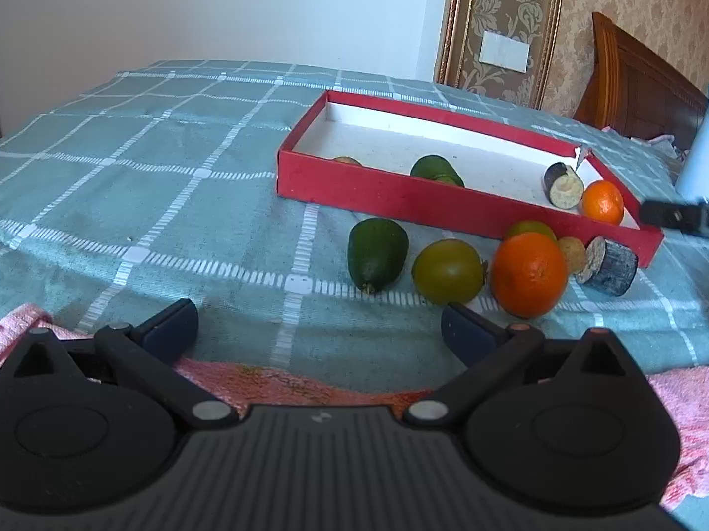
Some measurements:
Q: How wide does the hand have to open to take the green fruit located at (378, 242) (m)?
A: 0.030
Q: Distance between the green fruit located at (378, 242) and the orange located at (527, 268) please
Measure in m.
A: 0.075
